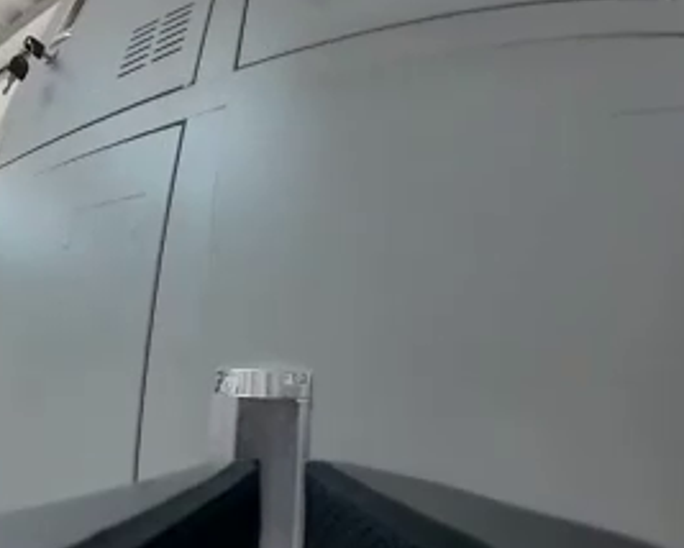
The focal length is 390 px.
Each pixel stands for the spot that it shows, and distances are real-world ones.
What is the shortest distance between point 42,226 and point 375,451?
25.9cm

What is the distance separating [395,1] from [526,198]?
138 mm

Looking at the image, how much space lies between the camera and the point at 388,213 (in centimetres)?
15.6

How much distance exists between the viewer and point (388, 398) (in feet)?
0.447

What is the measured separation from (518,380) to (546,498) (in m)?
0.041

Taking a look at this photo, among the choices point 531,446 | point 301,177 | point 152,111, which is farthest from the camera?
point 152,111

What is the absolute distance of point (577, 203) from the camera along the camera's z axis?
0.449 ft

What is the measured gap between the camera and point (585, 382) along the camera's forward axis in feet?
0.395

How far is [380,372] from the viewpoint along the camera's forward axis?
140mm

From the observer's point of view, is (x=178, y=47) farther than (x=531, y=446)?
Yes

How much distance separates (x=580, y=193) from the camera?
0.452 feet

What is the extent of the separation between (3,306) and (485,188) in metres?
0.308

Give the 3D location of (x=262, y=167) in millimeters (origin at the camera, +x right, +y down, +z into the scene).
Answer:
(-38, -52, 181)

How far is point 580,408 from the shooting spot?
0.119 metres

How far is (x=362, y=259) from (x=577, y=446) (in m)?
0.102

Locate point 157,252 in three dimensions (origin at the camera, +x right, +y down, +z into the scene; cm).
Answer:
(-9.4, -1.1, 18.4)

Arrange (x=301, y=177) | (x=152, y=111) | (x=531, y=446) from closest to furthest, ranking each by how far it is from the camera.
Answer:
(x=531, y=446), (x=301, y=177), (x=152, y=111)

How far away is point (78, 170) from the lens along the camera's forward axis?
0.748ft

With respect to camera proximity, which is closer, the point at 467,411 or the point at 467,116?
the point at 467,411

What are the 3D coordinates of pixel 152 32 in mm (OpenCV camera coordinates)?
(-147, -196, 256)

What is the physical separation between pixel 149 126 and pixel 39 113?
0.177 metres

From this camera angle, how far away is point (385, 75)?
0.177 meters

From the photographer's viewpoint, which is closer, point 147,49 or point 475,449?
point 475,449
